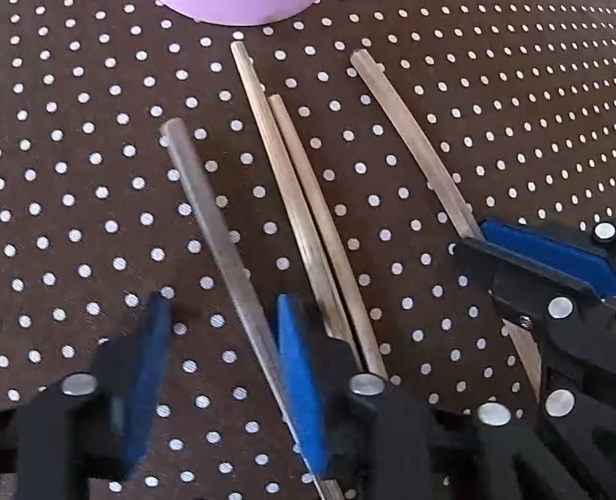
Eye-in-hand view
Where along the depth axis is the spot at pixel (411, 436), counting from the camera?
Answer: 7.1 centimetres.
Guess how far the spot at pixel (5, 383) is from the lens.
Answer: 9.8 centimetres.
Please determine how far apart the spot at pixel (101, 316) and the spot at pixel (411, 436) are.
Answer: 8.5 centimetres.
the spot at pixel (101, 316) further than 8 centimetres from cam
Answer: Yes.
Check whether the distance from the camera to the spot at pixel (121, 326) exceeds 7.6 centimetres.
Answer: Yes.
